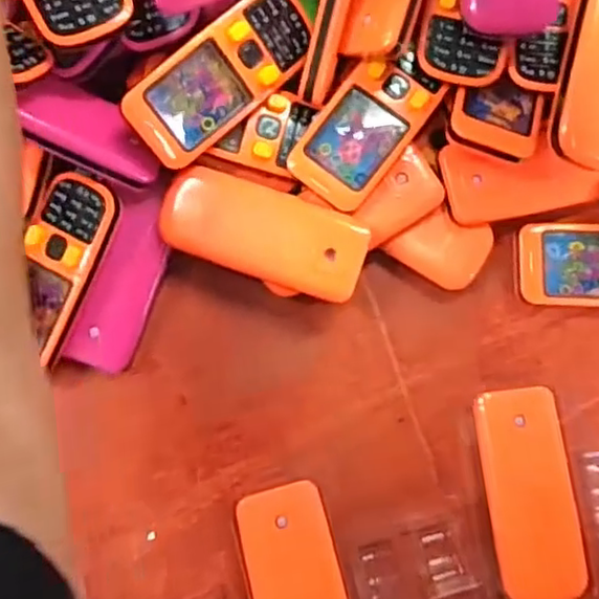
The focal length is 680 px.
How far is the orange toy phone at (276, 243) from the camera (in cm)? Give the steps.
Edges: (165, 194), (361, 273)
True size across the view ≈ 10.6 cm
Apparent size = √((361 − 165)² + (273 − 194)²) = 211 px
Depth = focal length × true size ÷ apparent size = 680 × 10.6 ÷ 211 = 34.2 cm
